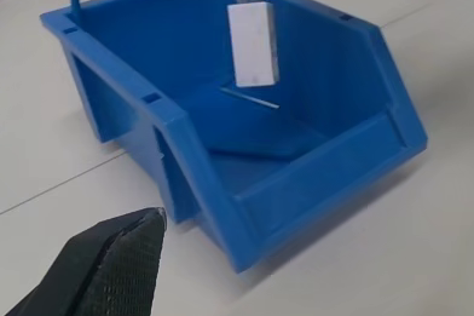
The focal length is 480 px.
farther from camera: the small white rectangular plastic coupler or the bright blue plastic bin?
The bright blue plastic bin.
